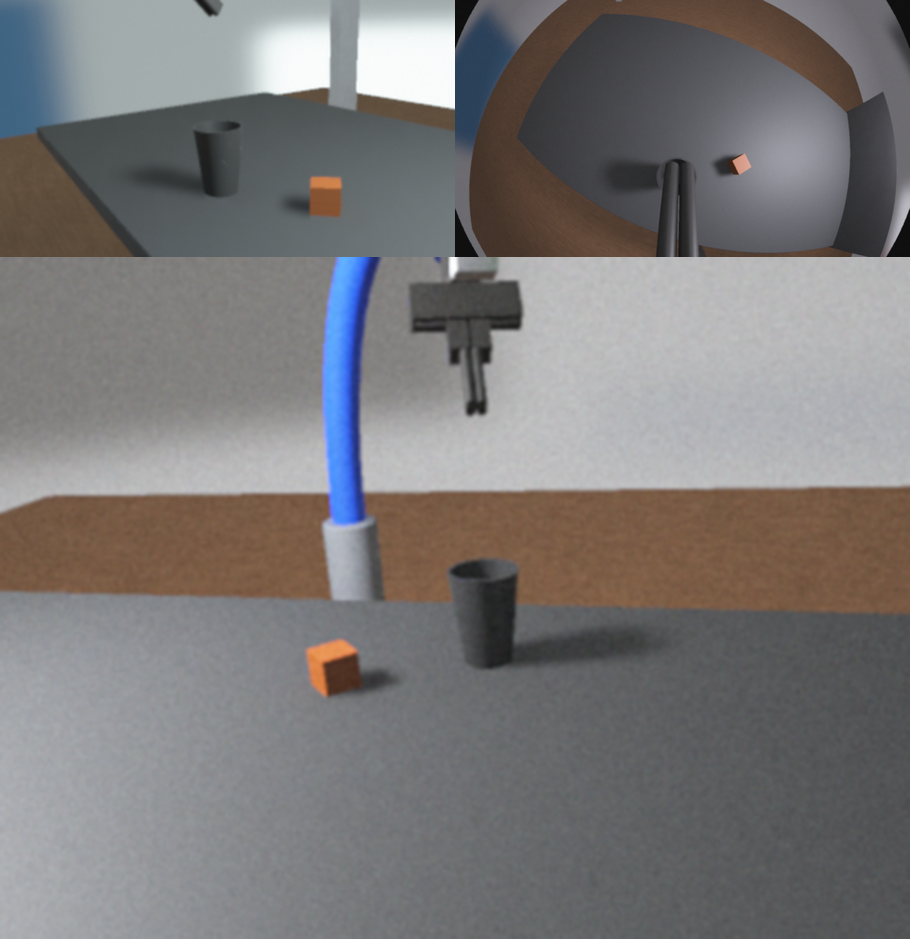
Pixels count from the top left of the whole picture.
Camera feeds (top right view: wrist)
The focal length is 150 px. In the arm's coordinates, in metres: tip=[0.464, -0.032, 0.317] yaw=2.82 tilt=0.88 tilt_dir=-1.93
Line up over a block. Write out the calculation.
Block: pixel (738, 164)
Going straight down, the gripper lands at: (674, 171)
Offset right in the image ≈ 0.153 m
Offset up in the image ≈ 0.016 m
Image right, in the arm's axes = (cos(yaw), sin(yaw)) = (cos(2.82), sin(2.82)) = (-0.949, 0.316)
Image up, in the arm's axes = (-sin(yaw), cos(yaw)) = (-0.316, -0.949)
Move = offset right × image right + offset up × image up = 0.153 × (-0.949, 0.316) + 0.016 × (-0.316, -0.949) = (-0.150, 0.033) m
Goal = tip + move = (0.464, -0.032) + (-0.150, 0.033) = (0.314, 0.001) m
Distance to move = √((-0.150)² + 0.033²) = 0.154 m
Lined up to begin with (within 0.02 m)? 0.154 ≥ 0.02, so no
